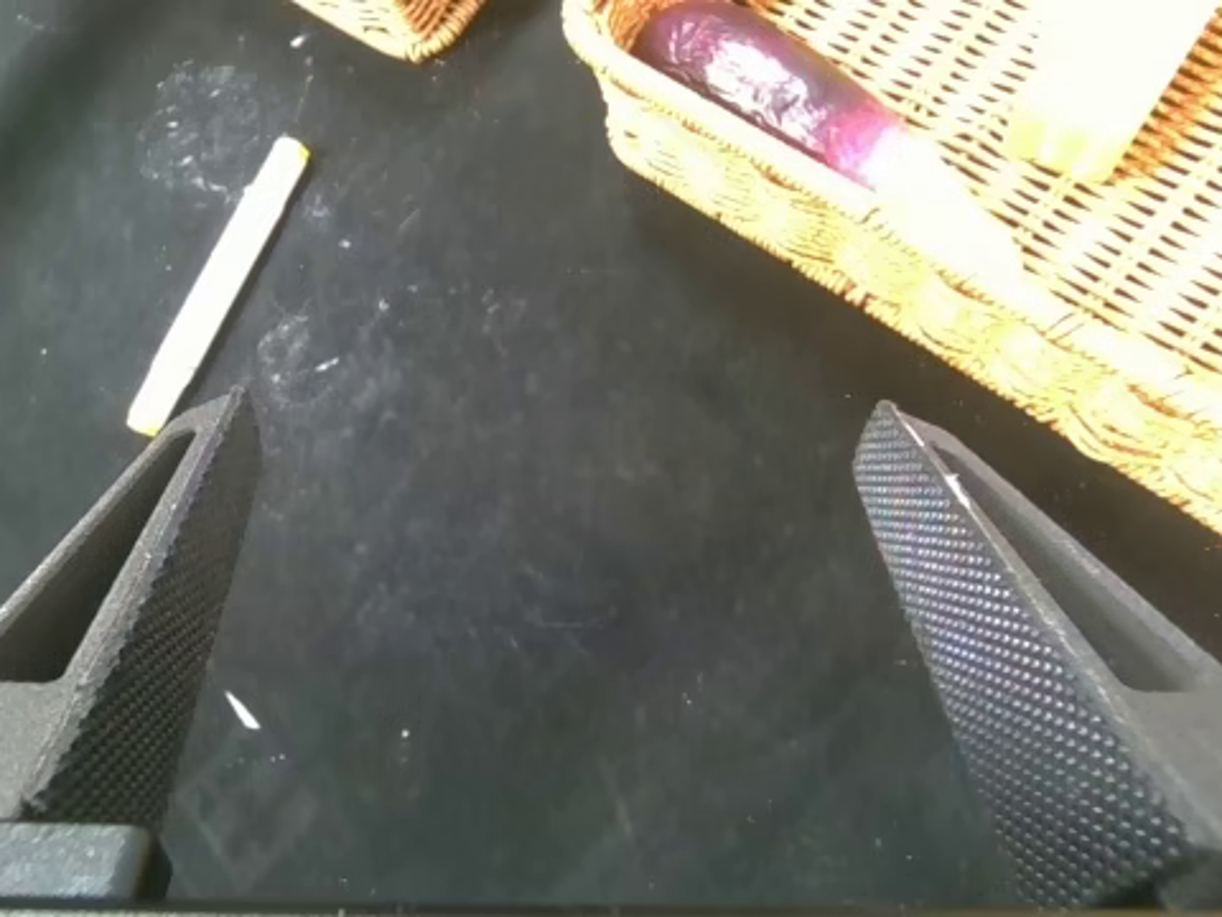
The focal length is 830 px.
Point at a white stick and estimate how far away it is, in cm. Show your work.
Pixel: (266, 194)
Opposite edges: (138, 432), (296, 143)
Apparent size = √((296 − 138)² + (432 − 143)²) = 329 px
Real size ≈ 15.5 cm
Distance = focal length × real size ÷ apparent size = 830 × 15.5 ÷ 329 = 39.1 cm
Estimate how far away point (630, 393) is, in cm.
31.1
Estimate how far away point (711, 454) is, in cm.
29.5
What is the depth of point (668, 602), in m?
0.29
